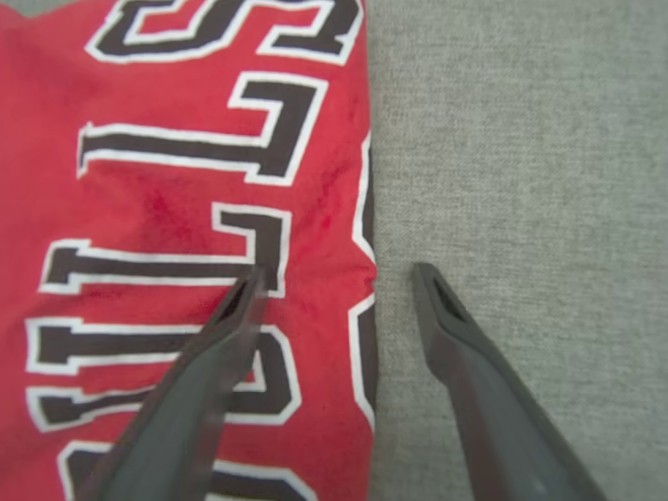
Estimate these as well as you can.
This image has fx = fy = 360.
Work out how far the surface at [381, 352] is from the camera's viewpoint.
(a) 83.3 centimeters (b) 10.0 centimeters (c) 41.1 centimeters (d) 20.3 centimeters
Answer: b
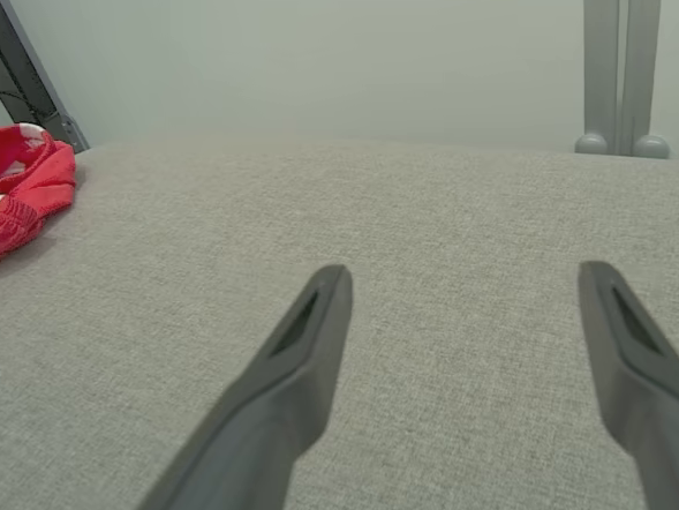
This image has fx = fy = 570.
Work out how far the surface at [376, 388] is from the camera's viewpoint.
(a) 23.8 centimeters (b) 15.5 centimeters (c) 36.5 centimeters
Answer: a
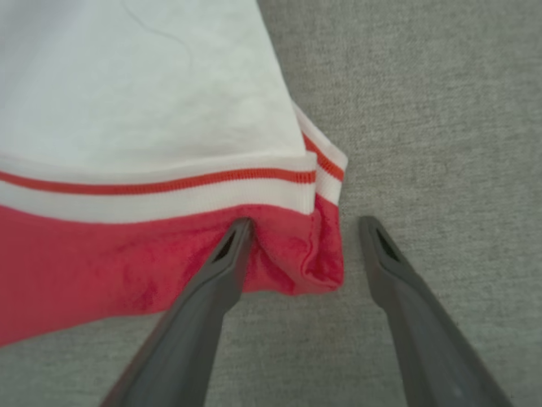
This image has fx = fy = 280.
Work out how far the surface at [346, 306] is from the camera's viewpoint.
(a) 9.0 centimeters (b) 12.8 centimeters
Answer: a
